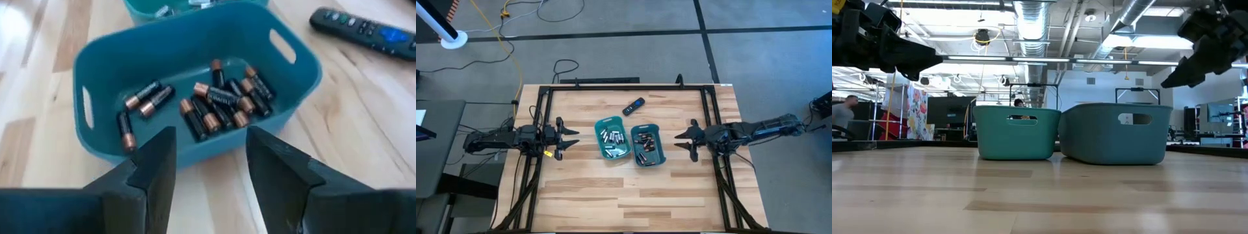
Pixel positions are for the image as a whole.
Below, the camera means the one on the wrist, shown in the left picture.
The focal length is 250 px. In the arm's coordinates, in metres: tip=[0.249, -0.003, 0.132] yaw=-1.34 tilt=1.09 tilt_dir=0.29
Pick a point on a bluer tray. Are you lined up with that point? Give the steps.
Bluer tray: pixel (165, 38)
Spot straight below the gripper: (217, 226)
Error right in the image ≈ -0.042 m
Error up in the image ≈ 0.179 m
Image right, in the arm's axes = (cos(yaw), sin(yaw)) = (cos(-1.34), sin(-1.34)) = (0.229, -0.973)
Image up, in the arm's axes = (-sin(yaw), cos(yaw)) = (0.973, 0.229)
Move = error right × image right + error up × image up = -0.042 × (0.229, -0.973) + 0.179 × (0.973, 0.229) = (0.165, 0.082) m
Target = tip + move = (0.249, -0.003) + (0.165, 0.082) = (0.414, 0.079) m
Distance to move = √(0.165² + 0.082²) = 0.184 m
Lined up (within 0.02 m)? 0.184 ≥ 0.02, so no
